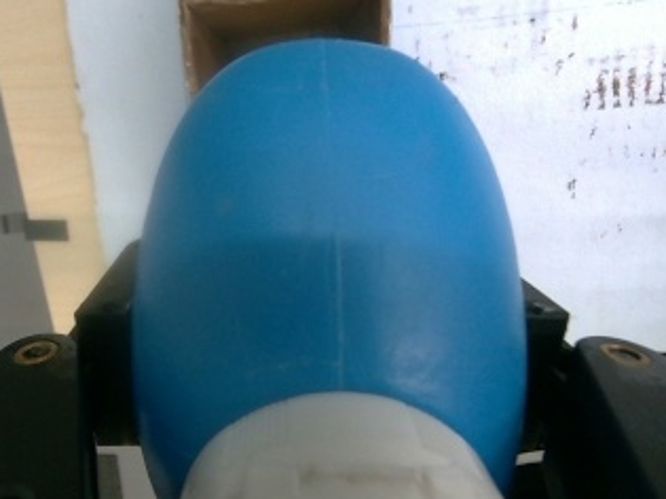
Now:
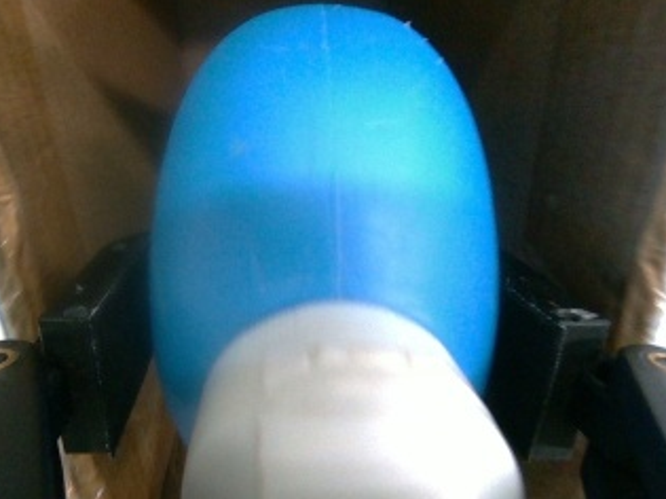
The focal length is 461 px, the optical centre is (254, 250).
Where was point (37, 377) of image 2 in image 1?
on the gripper
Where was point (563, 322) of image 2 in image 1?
on the gripper
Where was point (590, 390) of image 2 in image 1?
on the gripper
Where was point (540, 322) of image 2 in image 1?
on the gripper
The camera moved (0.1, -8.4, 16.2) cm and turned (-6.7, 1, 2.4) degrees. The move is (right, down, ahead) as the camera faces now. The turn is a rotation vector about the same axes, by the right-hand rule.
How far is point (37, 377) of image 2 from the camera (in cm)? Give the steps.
Match in image 1: it moves with the camera, so can't triangulate
Depth ≈ 6.0 cm
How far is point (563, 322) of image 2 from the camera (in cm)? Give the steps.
Match in image 1: it moves with the camera, so can't triangulate
Depth ≈ 6.3 cm
